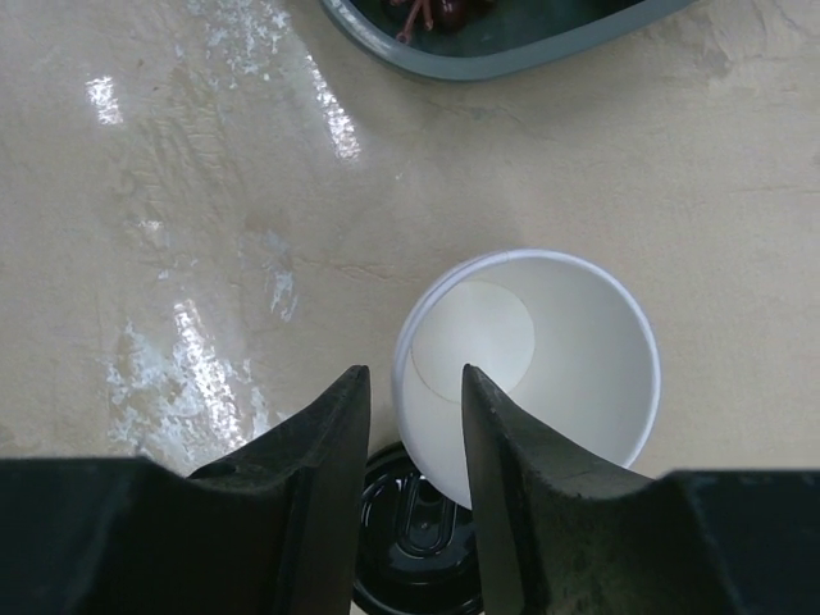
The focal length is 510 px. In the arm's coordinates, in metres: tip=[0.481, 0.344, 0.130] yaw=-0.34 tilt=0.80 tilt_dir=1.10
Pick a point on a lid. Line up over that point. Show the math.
Lid: at (417, 560)
Spot straight below the gripper: (387, 332)
Gap right in the image ~ 0.013 m
Gap up in the image ~ -0.115 m
Image right, in the arm's axes = (cos(yaw), sin(yaw)) = (cos(-0.34), sin(-0.34)) = (0.943, -0.333)
Image up, in the arm's axes = (-sin(yaw), cos(yaw)) = (0.333, 0.943)
Move = gap right * image right + gap up * image up = 0.013 * (0.943, -0.333) + (-0.115) * (0.333, 0.943) = (-0.026, -0.113) m
New position = tip + move = (0.481, 0.344) + (-0.026, -0.113) = (0.455, 0.231) m
Length of the move = sqrt((-0.026)**2 + (-0.113)**2) = 0.116 m
Lined up before moving (within 0.02 m)? 0.116 >= 0.02, so no
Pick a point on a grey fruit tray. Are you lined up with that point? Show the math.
Grey fruit tray: at (431, 57)
Spot straight below the gripper: (387, 332)
Gap right in the image ~ 0.011 m
Gap up in the image ~ 0.110 m
Image right, in the arm's axes = (cos(yaw), sin(yaw)) = (cos(-0.34), sin(-0.34)) = (0.943, -0.333)
Image up, in the arm's axes = (-sin(yaw), cos(yaw)) = (0.333, 0.943)
Move = gap right * image right + gap up * image up = 0.011 * (0.943, -0.333) + 0.110 * (0.333, 0.943) = (0.047, 0.100) m
New position = tip + move = (0.481, 0.344) + (0.047, 0.100) = (0.528, 0.444) m
Length of the move = sqrt(0.047**2 + 0.100**2) = 0.110 m
Lined up (within 0.02 m)? 0.110 >= 0.02, so no
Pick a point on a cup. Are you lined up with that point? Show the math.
Cup: at (542, 319)
Spot straight below the gripper: (387, 332)
Gap right in the image ~ 0.072 m
Gap up in the image ~ 0.009 m
Image right, in the arm's axes = (cos(yaw), sin(yaw)) = (cos(-0.34), sin(-0.34)) = (0.943, -0.333)
Image up, in the arm's axes = (-sin(yaw), cos(yaw)) = (0.333, 0.943)
Move = gap right * image right + gap up * image up = 0.072 * (0.943, -0.333) + 0.009 * (0.333, 0.943) = (0.071, -0.015) m
New position = tip + move = (0.481, 0.344) + (0.071, -0.015) = (0.552, 0.329) m
Length of the move = sqrt(0.071**2 + (-0.015)**2) = 0.073 m
Lined up (within 0.02 m)? 0.073 >= 0.02, so no
